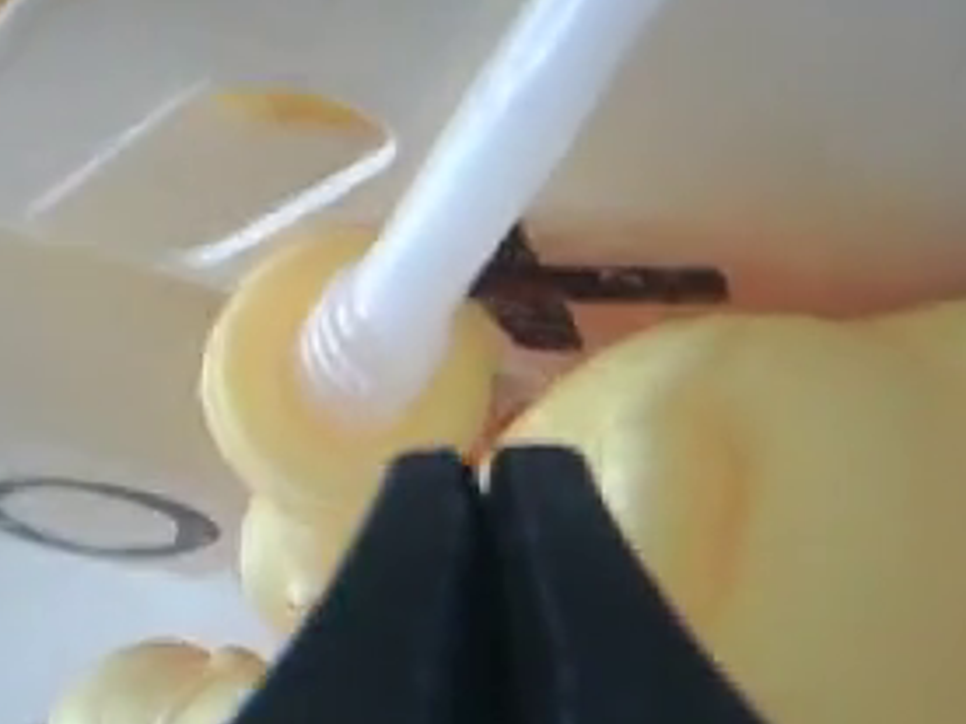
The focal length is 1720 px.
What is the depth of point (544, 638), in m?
0.09
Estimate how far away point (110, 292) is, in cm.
32.6
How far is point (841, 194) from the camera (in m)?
0.22
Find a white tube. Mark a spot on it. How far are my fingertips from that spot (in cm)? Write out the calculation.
Where the fingertips would meet: pixel (476, 569), depth ≈ 12.0 cm
White tube: pixel (376, 341), depth ≈ 21.4 cm
Forward = object depth - fingertip depth = 21.4 - 12.0 = 9.4 cm
Right of the fingertips ≈ -1.3 cm
Down from the fingertips ≈ -0.3 cm
Distance = sqrt(forward^2 + right^2 + down^2) = sqrt(9.4^2 + (-1.3)^2 + (-0.3)^2) = 9.5 cm
